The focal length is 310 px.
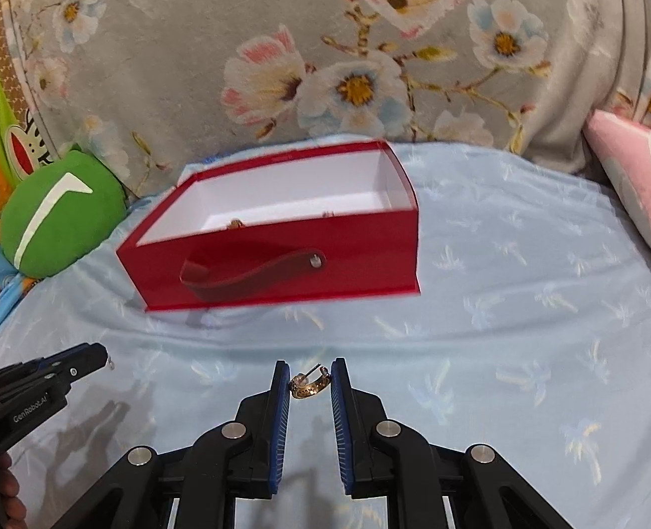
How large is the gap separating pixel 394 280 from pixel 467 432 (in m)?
0.16

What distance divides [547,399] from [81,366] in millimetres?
336

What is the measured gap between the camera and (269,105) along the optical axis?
540mm

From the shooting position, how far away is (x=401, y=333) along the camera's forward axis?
0.26m

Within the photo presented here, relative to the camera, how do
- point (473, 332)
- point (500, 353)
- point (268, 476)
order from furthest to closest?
point (473, 332)
point (500, 353)
point (268, 476)

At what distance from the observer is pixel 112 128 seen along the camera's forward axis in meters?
0.53

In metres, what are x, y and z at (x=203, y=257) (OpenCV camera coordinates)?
(-0.120, -0.009, 0.289)

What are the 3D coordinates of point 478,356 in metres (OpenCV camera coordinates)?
(0.126, 0.071, 0.222)

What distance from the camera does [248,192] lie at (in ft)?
1.65

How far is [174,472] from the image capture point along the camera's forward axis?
0.06 meters

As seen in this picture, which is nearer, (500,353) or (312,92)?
(500,353)

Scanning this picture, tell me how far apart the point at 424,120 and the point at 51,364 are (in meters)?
0.65

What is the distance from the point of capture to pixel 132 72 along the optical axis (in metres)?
0.45

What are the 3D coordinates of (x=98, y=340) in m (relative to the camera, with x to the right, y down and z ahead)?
(-0.284, 0.088, 0.300)

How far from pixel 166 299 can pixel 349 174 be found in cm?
32.8

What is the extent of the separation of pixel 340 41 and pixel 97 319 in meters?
0.59

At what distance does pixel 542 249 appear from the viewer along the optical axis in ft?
1.07

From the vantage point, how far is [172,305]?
33.6 centimetres

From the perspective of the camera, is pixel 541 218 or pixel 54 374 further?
pixel 541 218

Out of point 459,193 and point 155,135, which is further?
point 155,135

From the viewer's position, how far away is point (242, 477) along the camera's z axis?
0.06 meters

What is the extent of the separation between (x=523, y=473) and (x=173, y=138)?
2.496ft

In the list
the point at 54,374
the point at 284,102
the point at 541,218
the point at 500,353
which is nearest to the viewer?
the point at 54,374
